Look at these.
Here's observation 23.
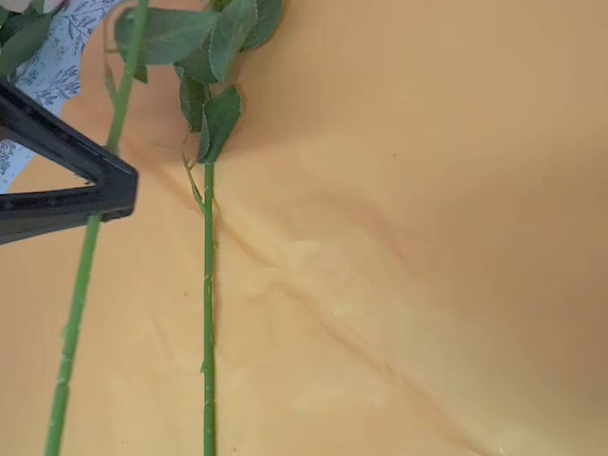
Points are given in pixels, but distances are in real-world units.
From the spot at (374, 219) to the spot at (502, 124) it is 7.4 centimeters.
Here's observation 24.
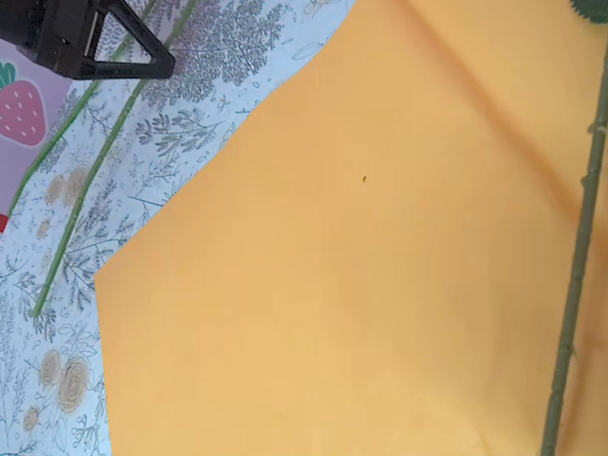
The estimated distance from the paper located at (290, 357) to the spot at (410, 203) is 9.1 centimeters.
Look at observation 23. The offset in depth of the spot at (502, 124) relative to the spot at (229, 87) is -8.0 centimeters.
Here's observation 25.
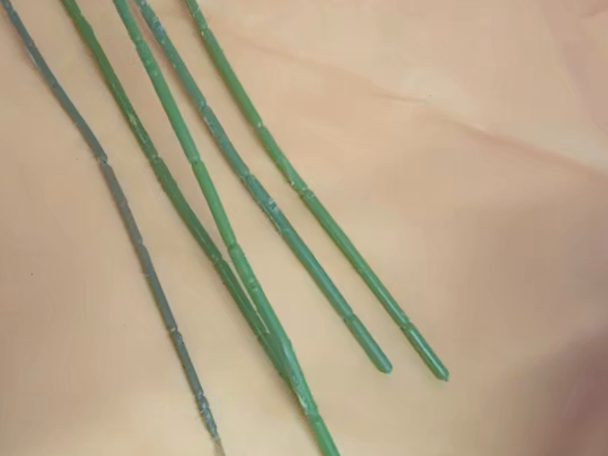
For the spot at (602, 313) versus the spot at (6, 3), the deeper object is the spot at (602, 313).
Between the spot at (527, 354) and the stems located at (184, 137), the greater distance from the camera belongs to the spot at (527, 354).
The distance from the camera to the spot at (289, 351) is 24.1 centimeters.
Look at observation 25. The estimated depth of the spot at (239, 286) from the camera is 24.2 centimeters.
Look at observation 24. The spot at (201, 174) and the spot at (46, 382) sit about 19.9 centimeters from each other.
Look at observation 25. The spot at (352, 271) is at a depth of 27.3 centimeters.
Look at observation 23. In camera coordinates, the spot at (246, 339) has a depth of 28.3 centimeters.
